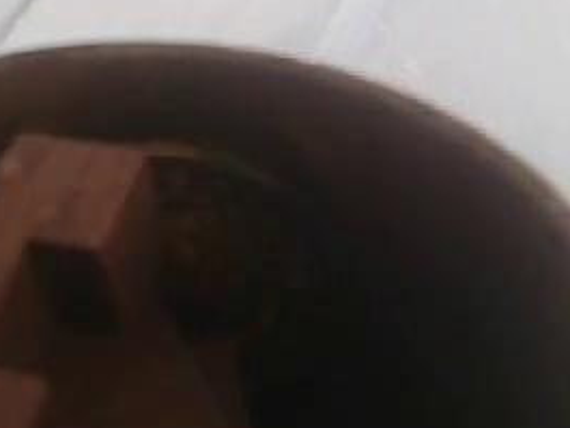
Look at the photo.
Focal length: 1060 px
### Can you tell if the point at 540,145 is closer to the camera than the point at 362,158? Return a boolean.
false

### Hey, which is nearer the camera, the point at 431,50 or the point at 177,67? Answer in a sentence.
Looking at the point at 431,50 and the point at 177,67, what sits nearer the lens is the point at 177,67.

### Of the point at 452,48 and the point at 323,1, which is a longer way from the camera? Answer in a sentence.
Of the point at 452,48 and the point at 323,1, the more distant from the viewpoint is the point at 452,48.

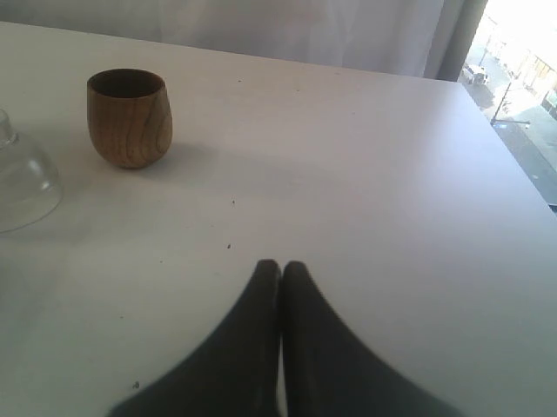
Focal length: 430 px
### Can you tell if the point at 277,138 is closer to the camera than the point at 77,149? Return a boolean.
false

### Hey, which is nearer the camera, the point at 413,142 or the point at 309,311? Answer in a sentence.
Looking at the point at 413,142 and the point at 309,311, what sits nearer the lens is the point at 309,311.

### Of the point at 106,338 and the point at 384,371, which is a longer way from the camera? Answer in a sentence.
Of the point at 106,338 and the point at 384,371, the more distant from the viewpoint is the point at 106,338.

